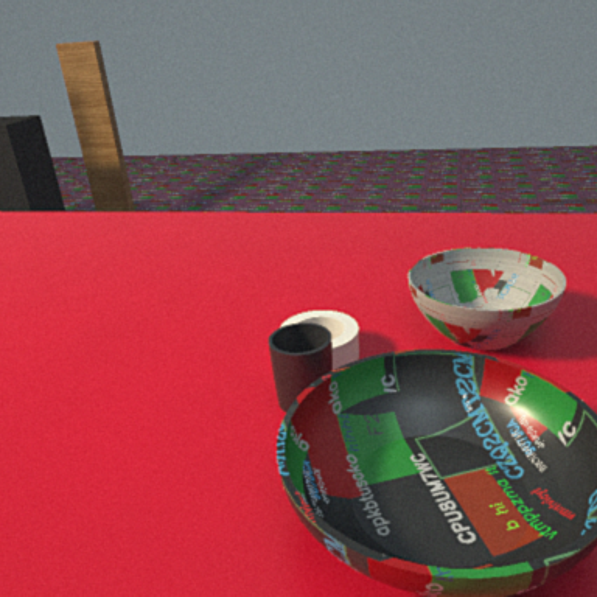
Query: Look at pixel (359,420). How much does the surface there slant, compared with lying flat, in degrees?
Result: Around 37°
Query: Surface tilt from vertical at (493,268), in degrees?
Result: Around 23°
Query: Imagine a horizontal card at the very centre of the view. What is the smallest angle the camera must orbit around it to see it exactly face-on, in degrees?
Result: Around 64°
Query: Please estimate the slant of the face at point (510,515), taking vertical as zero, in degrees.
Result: Around 90°
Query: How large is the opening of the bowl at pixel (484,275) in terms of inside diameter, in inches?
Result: Around 4in
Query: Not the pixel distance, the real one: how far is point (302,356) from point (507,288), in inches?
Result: Around 7in
